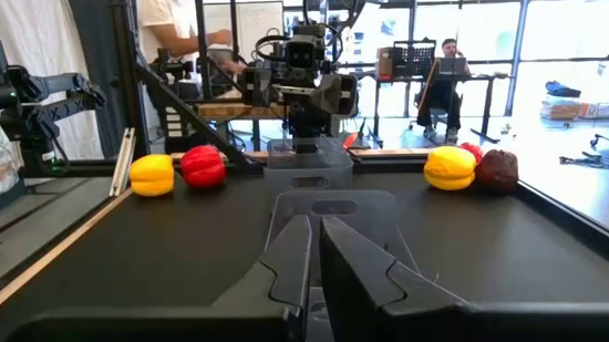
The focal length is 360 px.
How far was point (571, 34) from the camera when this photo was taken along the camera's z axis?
141.71 inches

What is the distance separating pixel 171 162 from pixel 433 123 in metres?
3.272

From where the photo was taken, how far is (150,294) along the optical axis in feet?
1.323

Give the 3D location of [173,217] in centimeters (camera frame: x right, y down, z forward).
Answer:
(-22.6, 8.0, 60.7)

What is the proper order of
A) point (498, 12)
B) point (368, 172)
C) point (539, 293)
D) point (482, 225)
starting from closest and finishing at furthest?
point (539, 293) → point (482, 225) → point (368, 172) → point (498, 12)

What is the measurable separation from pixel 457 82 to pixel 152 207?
3413mm

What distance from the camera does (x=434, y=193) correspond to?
0.690 meters

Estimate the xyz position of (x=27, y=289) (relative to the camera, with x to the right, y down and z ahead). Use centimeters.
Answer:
(-33.3, 14.2, 40.9)

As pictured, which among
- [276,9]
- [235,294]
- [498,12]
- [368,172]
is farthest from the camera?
[498,12]

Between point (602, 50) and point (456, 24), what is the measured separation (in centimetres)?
139.7

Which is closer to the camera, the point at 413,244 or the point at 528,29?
the point at 413,244

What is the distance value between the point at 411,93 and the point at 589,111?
1.649 m

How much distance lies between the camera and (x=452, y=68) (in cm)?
343.9

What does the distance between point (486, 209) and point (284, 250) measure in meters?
0.616

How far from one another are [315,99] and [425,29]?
357.0 centimetres

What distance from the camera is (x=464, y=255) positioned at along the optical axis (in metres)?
0.480

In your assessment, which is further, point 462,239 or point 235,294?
point 462,239

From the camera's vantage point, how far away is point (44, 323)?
0.108 feet

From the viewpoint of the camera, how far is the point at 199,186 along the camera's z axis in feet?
2.373

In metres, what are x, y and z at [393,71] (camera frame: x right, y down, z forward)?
(0.845, -0.950, 3.488)

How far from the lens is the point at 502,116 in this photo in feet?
12.590

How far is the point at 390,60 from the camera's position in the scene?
3458mm

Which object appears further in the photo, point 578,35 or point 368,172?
point 578,35
